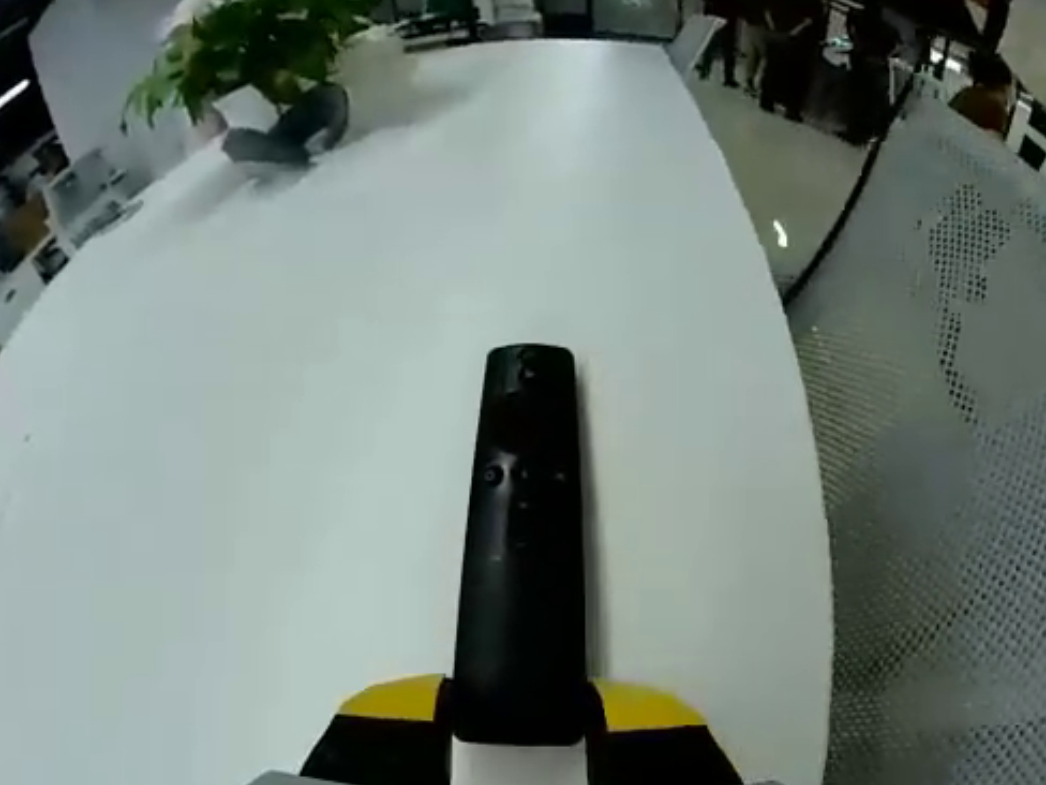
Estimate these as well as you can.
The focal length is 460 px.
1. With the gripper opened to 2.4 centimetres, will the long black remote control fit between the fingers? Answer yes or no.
no
